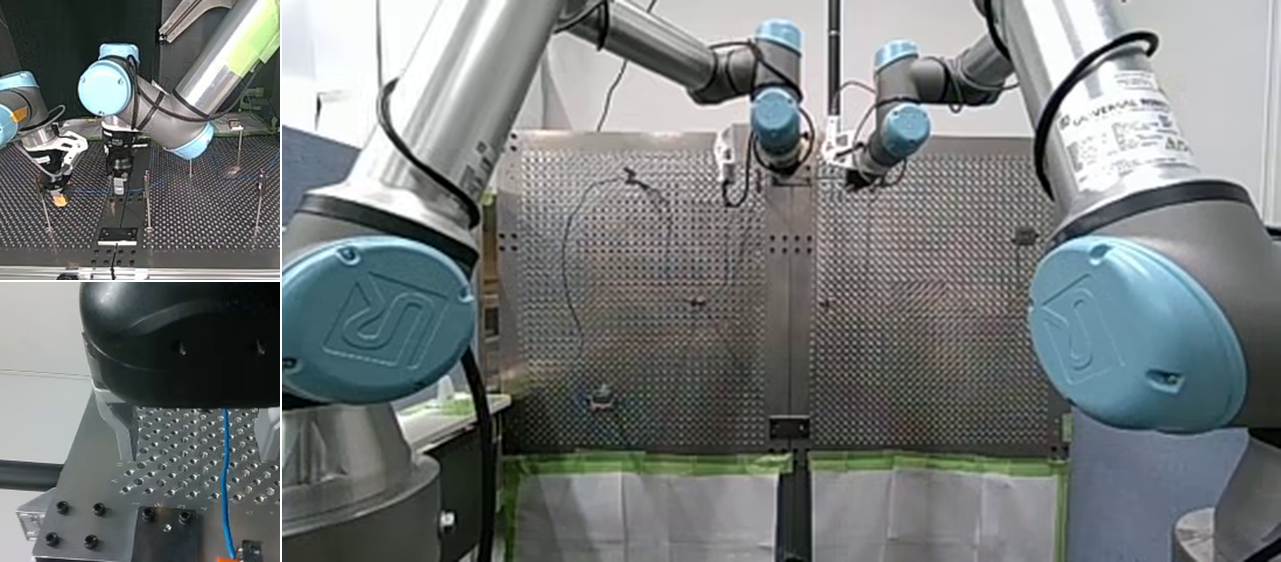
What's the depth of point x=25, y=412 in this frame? Somewhere near 4.8 ft.
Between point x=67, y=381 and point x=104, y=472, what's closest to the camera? Closer: point x=104, y=472
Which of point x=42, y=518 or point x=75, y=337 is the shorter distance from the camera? Point x=42, y=518 is in front.
